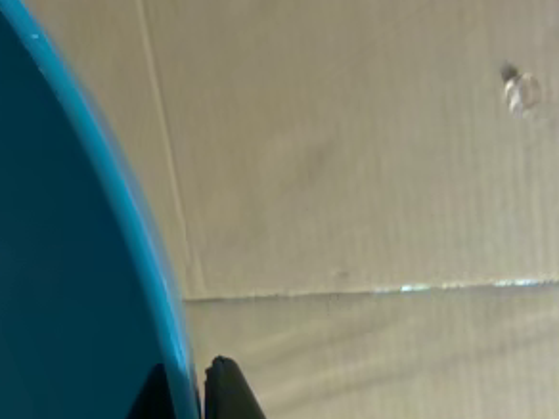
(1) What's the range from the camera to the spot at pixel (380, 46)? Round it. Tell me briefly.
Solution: Estimated at 35 cm.
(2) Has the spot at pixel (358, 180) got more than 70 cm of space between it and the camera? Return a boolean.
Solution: false
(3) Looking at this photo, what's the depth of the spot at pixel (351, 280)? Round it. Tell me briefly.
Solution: Around 39 cm.
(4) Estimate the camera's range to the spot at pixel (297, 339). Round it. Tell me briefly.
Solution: That's 41 cm.
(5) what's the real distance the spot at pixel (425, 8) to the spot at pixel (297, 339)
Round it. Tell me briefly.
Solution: ~21 cm
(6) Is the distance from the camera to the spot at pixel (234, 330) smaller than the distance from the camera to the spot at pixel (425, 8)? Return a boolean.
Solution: false
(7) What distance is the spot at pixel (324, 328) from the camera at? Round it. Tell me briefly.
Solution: Approximately 40 cm.
